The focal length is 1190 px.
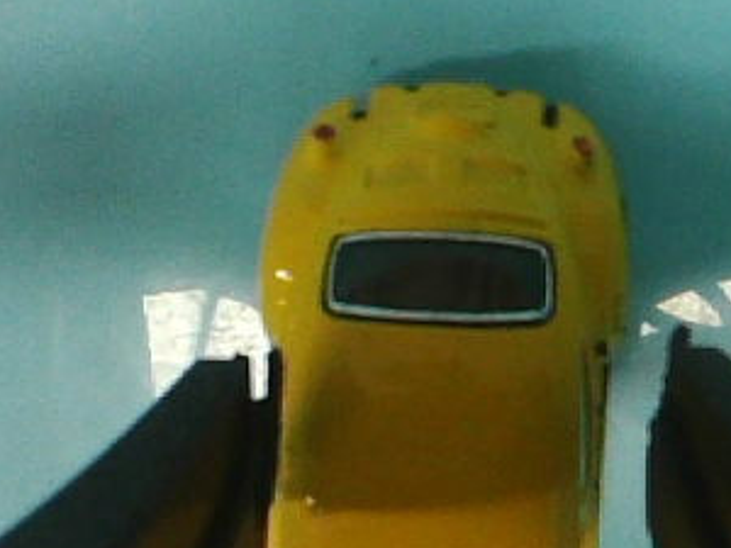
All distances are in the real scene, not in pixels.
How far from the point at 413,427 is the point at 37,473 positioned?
3.21 inches

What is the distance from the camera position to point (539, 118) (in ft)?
0.48

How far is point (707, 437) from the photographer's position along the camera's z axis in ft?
0.35

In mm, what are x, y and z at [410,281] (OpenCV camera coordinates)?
(5, 1, 129)

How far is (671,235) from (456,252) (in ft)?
0.17

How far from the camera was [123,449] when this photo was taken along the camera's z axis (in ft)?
0.34

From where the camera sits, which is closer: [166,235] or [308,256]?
[308,256]

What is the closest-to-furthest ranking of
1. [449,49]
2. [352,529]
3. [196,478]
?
[196,478]
[352,529]
[449,49]

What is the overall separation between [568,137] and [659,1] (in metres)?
0.03

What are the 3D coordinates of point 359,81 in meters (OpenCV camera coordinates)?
(-0.001, -0.027, 0.167)

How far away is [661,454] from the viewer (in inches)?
4.76

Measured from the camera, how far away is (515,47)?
0.17 meters

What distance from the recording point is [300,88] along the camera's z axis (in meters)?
0.17

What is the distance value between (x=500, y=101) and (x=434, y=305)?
34 millimetres

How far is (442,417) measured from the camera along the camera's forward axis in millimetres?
124

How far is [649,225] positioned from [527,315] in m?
0.05

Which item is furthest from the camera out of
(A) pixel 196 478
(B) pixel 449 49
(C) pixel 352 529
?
(B) pixel 449 49

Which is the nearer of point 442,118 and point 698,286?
point 442,118

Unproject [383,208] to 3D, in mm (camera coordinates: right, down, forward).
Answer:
(2, -7, 135)

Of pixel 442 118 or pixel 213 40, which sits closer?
pixel 442 118

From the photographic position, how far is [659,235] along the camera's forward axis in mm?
170

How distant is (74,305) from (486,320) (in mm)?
75

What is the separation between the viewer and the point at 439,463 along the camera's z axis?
123 mm
